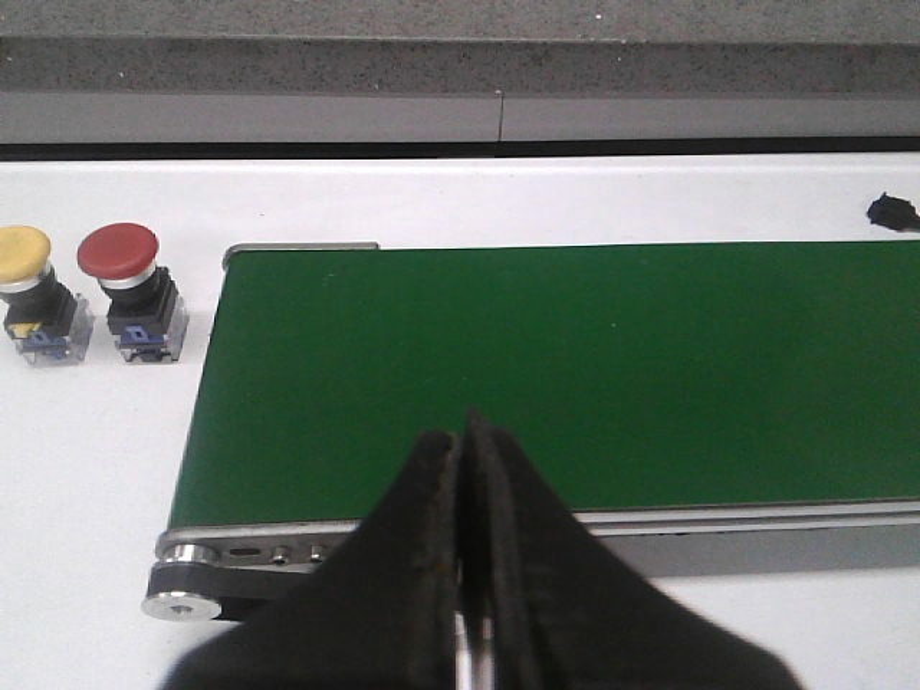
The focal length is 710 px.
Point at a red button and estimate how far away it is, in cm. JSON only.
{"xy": [117, 252], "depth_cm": 35.2}
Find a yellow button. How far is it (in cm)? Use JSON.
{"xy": [23, 245], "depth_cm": 35.3}
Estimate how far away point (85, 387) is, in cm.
38.7
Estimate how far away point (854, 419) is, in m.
0.31
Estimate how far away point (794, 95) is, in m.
0.51
